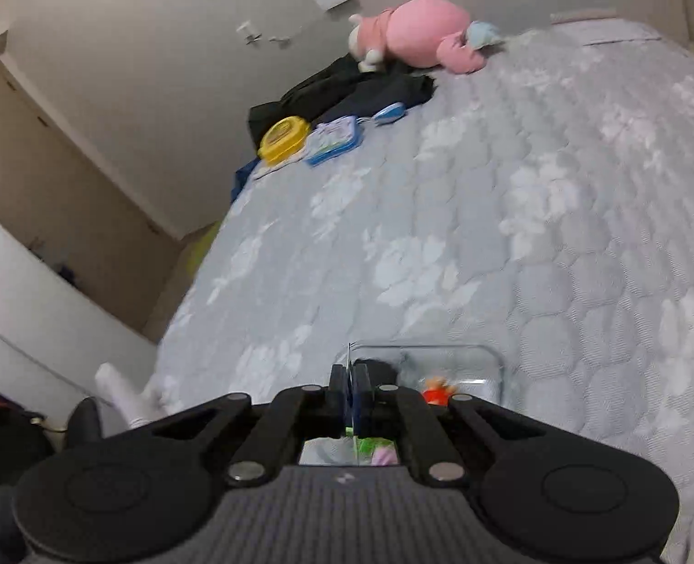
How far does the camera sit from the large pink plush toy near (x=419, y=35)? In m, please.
0.75
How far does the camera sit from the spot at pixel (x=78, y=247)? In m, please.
1.61
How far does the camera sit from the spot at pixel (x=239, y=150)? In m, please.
1.65
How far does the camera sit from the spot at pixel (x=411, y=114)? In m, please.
0.74
